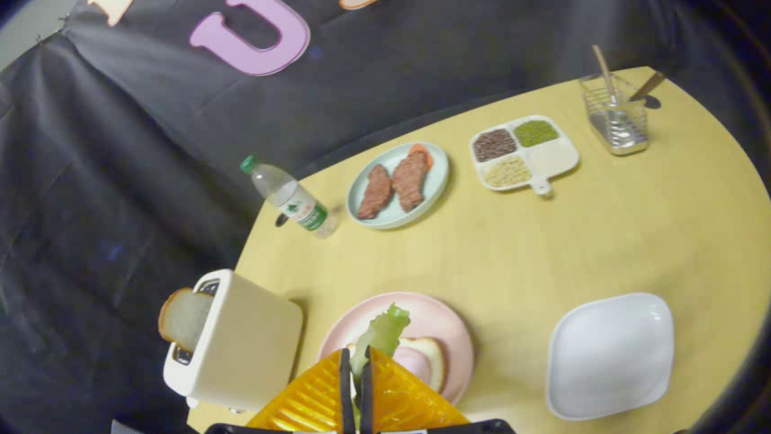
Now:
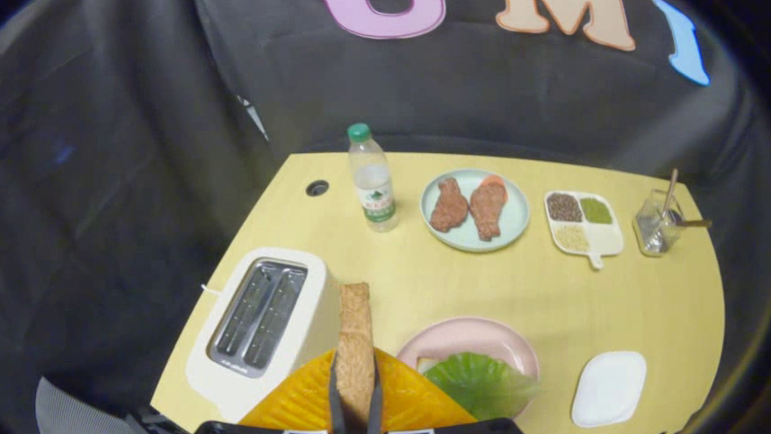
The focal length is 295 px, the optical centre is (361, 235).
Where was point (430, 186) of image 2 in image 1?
[358, 180]
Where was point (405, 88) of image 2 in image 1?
[320, 103]
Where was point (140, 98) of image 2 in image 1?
[126, 190]
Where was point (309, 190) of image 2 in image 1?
[278, 222]
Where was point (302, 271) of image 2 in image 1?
[217, 283]
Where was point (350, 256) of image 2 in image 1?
[301, 268]
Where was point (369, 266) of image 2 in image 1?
[314, 273]
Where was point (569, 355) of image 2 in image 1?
[528, 312]
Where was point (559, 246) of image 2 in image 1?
[490, 187]
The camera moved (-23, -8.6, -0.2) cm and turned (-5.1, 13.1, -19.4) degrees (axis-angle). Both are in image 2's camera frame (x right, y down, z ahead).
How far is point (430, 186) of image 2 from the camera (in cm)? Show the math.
Same point in image 1: (358, 180)
Lens distortion: too large to triangulate
Estimated depth ~ 59.0 cm
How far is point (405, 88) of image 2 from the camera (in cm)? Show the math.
Same point in image 1: (320, 103)
Lens distortion: too large to triangulate
Estimated depth ~ 67.2 cm
